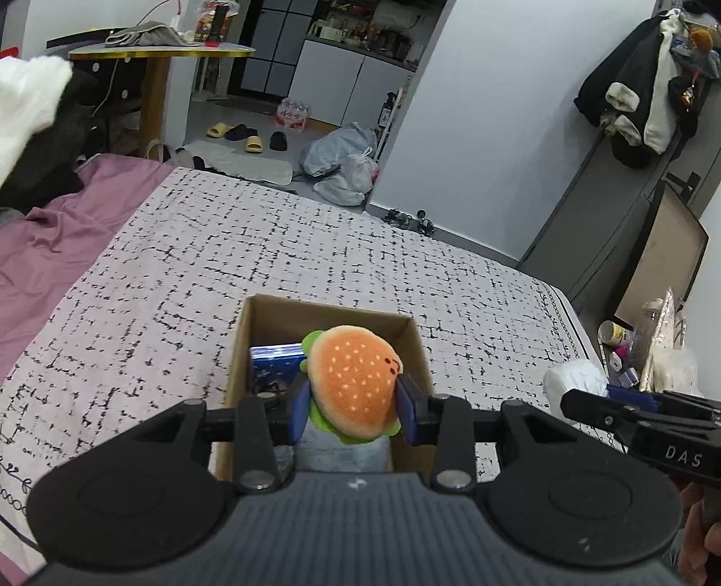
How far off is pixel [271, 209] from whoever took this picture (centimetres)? 57.9 cm
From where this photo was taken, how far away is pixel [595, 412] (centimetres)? 14.4 cm
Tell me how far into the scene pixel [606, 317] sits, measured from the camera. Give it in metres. 0.727 m
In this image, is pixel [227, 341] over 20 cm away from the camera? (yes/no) yes
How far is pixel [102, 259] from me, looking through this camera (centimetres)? 37.8 cm
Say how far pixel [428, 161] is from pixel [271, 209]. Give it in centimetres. 111.6 cm
